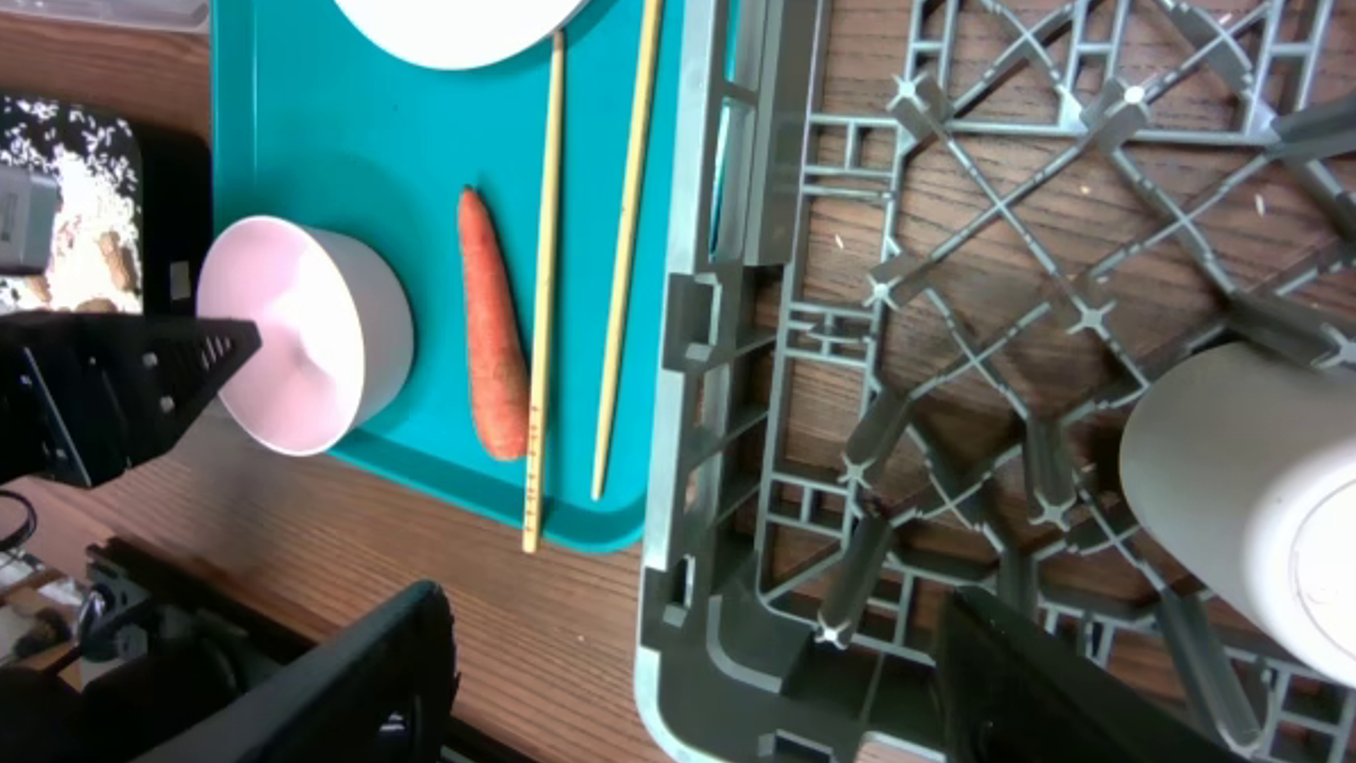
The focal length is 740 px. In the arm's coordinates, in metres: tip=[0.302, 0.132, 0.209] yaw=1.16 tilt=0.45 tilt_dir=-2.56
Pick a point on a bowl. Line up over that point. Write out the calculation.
Bowl: pixel (294, 278)
Going straight down, the gripper lands at: (899, 350)
Gap right in the image ≈ -0.319 m
Gap up in the image ≈ 0.016 m
Image right, in the arm's axes = (cos(yaw), sin(yaw)) = (cos(1.16), sin(1.16)) = (0.399, 0.917)
Image up, in the arm's axes = (-sin(yaw), cos(yaw)) = (-0.917, 0.399)
Move = gap right × image right + gap up × image up = -0.319 × (0.399, 0.917) + 0.016 × (-0.917, 0.399) = (-0.142, -0.286) m
Goal = tip + move = (0.302, 0.132) + (-0.142, -0.286) = (0.160, -0.154) m
Distance to move = √((-0.142)² + (-0.286)²) = 0.319 m
Lined up before the move (within 0.02 m)? 0.319 ≥ 0.02, so no
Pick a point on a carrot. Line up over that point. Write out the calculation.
Carrot: pixel (496, 346)
Going straight down, the gripper lands at: (899, 350)
Gap right in the image ≈ -0.180 m
Gap up in the image ≈ -0.010 m
Image right, in the arm's axes = (cos(yaw), sin(yaw)) = (cos(1.16), sin(1.16)) = (0.399, 0.917)
Image up, in the arm's axes = (-sin(yaw), cos(yaw)) = (-0.917, 0.399)
Move = gap right × image right + gap up × image up = -0.180 × (0.399, 0.917) + (-0.010) × (-0.917, 0.399) = (-0.063, -0.169) m
Goal = tip + move = (0.302, 0.132) + (-0.063, -0.169) = (0.239, -0.037) m
Distance to move = √((-0.063)² + (-0.169)²) = 0.180 m
Lined up before the move (within 0.02 m)? 0.180 ≥ 0.02, so no
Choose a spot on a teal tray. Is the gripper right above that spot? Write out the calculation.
Teal tray: pixel (360, 132)
Going straight down, the gripper lands at: (899, 350)
Gap right in the image ≈ -0.278 m
Gap up in the image ≈ 0.092 m
Image right, in the arm's axes = (cos(yaw), sin(yaw)) = (cos(1.16), sin(1.16)) = (0.399, 0.917)
Image up, in the arm's axes = (-sin(yaw), cos(yaw)) = (-0.917, 0.399)
Move = gap right × image right + gap up × image up = -0.278 × (0.399, 0.917) + 0.092 × (-0.917, 0.399) = (-0.195, -0.218) m
Goal = tip + move = (0.302, 0.132) + (-0.195, -0.218) = (0.107, -0.086) m
Distance to move = √((-0.195)² + (-0.218)²) = 0.292 m
Lined up (within 0.02 m)? 0.292 ≥ 0.02, so no
